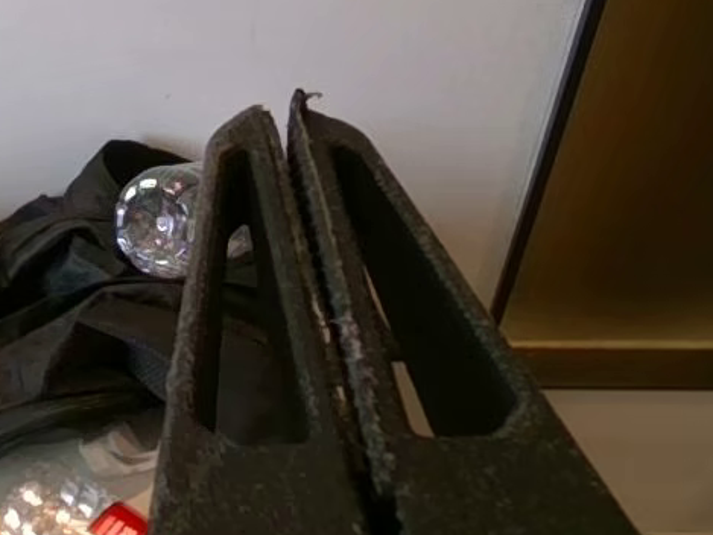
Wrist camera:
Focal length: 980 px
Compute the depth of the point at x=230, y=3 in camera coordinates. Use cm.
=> approx. 61.8 cm
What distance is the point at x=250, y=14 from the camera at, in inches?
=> approx. 24.7 in
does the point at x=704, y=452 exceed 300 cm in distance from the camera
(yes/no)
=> no
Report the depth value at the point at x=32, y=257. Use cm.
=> approx. 63.6 cm
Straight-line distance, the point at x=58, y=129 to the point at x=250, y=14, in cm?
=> approx. 17.0 cm
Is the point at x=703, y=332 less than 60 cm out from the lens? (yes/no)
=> no
